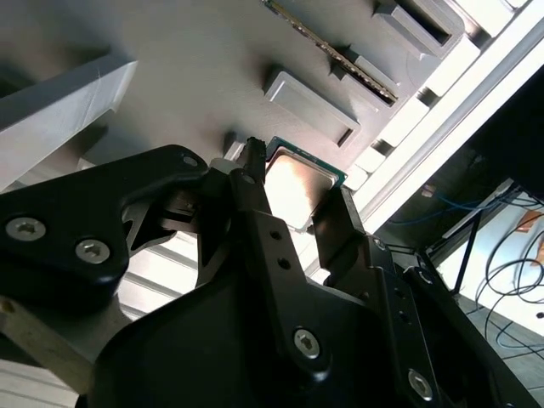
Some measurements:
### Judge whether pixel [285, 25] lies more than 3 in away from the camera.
Yes.

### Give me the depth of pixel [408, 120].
Roughly 21.4 cm.

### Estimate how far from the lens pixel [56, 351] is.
Roughly 6.4 cm.

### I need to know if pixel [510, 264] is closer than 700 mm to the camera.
No.

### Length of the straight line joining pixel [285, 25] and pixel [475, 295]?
Roughly 153.3 cm.

